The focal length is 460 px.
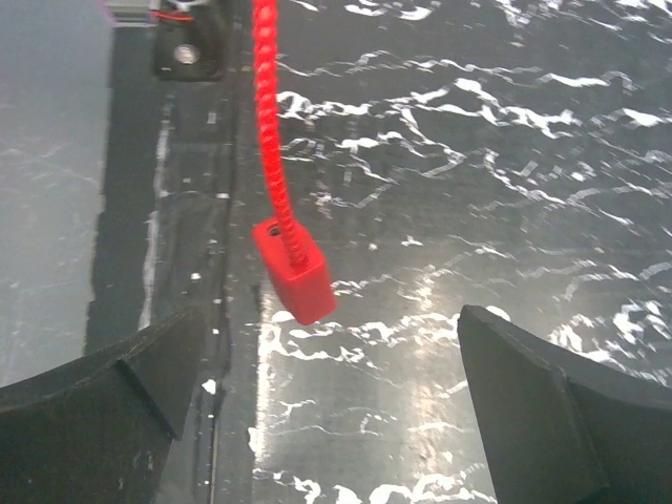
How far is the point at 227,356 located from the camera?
39.9 centimetres

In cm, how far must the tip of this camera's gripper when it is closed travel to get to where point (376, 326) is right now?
25.2

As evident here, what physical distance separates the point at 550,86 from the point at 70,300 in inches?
19.00

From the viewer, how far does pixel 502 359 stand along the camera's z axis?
0.110 metres

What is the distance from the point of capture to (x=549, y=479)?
87 millimetres

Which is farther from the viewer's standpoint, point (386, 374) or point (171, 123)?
point (171, 123)

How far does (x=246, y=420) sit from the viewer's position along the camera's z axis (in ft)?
1.272

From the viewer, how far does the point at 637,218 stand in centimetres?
40.3

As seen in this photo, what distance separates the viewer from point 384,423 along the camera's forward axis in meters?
0.381

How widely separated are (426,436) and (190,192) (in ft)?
0.984

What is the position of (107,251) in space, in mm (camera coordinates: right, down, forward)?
(-207, 0, 412)

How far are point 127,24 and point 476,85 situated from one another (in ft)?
1.133

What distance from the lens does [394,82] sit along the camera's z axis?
0.431 metres

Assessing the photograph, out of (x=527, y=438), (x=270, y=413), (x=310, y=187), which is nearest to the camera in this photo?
(x=527, y=438)

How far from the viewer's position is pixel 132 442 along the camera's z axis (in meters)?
0.096

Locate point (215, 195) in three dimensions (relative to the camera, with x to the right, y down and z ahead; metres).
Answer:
(-0.111, -0.052, 0.422)

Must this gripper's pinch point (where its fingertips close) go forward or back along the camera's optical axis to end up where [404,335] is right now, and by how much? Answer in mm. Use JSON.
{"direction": "forward", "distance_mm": 244}

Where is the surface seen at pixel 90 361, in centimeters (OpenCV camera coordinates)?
(-5.2, 2.3, 9.6)

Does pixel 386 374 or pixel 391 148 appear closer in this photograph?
pixel 386 374

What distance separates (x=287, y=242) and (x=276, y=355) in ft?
0.833

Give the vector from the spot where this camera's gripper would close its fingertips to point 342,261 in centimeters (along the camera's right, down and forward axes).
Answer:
(0.7, -1.2, 25.6)

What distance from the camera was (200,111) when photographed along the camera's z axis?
435mm

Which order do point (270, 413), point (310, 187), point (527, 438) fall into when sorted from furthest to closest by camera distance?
point (310, 187)
point (270, 413)
point (527, 438)

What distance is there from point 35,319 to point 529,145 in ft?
1.557

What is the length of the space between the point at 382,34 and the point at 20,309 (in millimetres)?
422

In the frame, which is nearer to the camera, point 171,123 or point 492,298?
point 492,298

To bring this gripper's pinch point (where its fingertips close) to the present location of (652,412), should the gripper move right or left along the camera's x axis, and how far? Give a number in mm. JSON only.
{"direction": "right", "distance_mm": 43}
